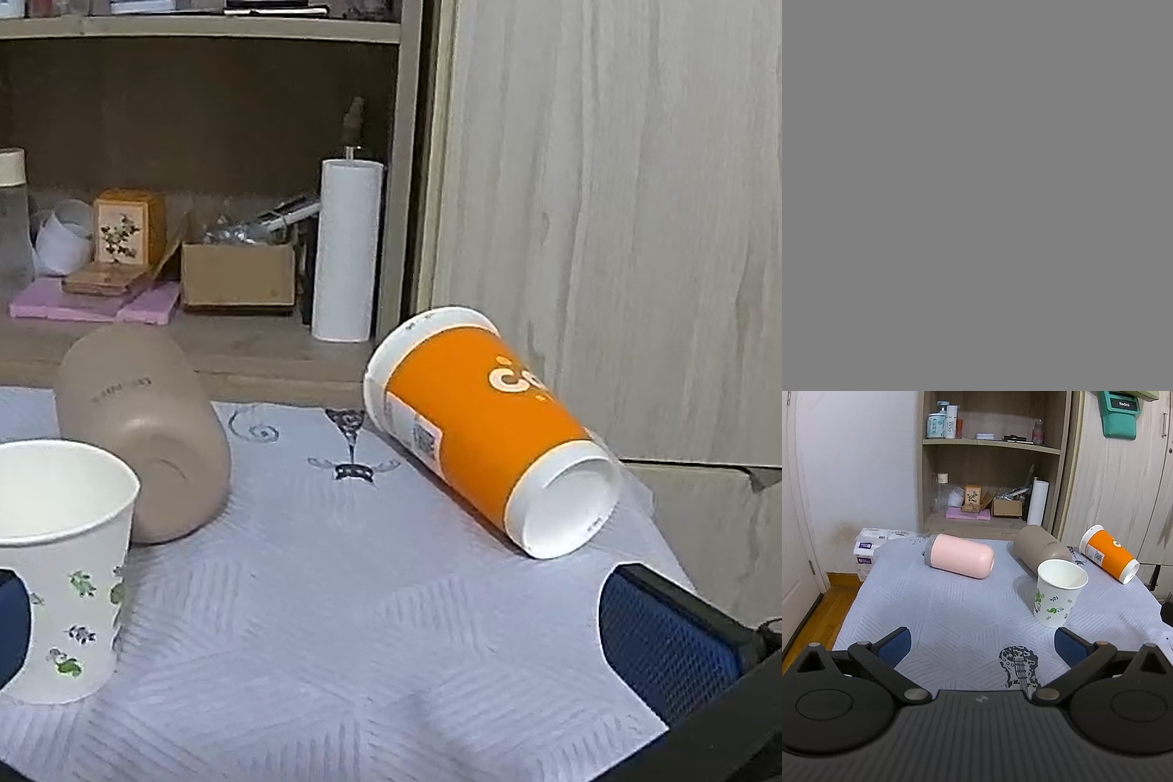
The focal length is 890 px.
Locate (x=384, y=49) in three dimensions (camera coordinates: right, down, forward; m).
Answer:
(-0.004, -0.360, 0.889)

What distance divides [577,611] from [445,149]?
1.393 feet

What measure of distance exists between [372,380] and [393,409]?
0.84 inches

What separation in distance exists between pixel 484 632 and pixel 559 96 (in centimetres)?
46.6

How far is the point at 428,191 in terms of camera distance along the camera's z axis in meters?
0.71

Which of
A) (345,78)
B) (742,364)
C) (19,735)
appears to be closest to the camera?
(19,735)

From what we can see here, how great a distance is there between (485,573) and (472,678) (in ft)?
0.24

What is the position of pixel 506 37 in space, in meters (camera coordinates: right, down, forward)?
(0.094, -0.276, 0.653)

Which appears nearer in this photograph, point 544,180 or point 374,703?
point 374,703

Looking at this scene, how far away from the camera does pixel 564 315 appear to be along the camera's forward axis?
29.39 inches

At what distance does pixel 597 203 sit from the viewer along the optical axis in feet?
2.32

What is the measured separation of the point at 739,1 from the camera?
640mm

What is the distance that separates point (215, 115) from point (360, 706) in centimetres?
83.4

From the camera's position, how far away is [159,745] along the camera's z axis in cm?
28.5

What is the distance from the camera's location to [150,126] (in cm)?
99.5

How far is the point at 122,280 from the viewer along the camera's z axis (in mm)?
897

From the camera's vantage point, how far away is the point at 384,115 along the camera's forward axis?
0.94 meters

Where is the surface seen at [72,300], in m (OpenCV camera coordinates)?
(-0.337, -0.096, 0.896)

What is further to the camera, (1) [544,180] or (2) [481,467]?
(1) [544,180]

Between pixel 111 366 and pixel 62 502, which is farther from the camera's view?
pixel 111 366

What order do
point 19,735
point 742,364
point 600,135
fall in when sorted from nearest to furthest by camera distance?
point 19,735 → point 600,135 → point 742,364

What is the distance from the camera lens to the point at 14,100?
0.97m

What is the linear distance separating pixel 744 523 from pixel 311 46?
70.5 centimetres
